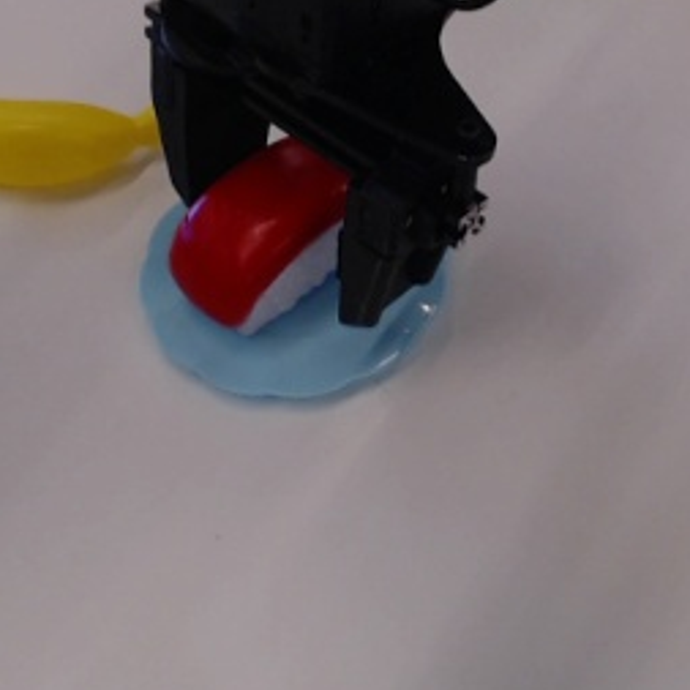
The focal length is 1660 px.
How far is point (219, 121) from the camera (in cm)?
40.9
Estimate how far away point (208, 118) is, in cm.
40.5
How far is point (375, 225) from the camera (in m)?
0.364
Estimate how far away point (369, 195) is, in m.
0.360
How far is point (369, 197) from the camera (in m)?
0.360
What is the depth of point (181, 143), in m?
0.404
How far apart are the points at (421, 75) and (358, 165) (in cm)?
2.6
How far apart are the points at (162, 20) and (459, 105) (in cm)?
8.0
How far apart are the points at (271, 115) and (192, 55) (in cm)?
2.3
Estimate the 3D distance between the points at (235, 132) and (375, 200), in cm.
7.1
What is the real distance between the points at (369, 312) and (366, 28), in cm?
7.0
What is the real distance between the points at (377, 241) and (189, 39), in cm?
6.8
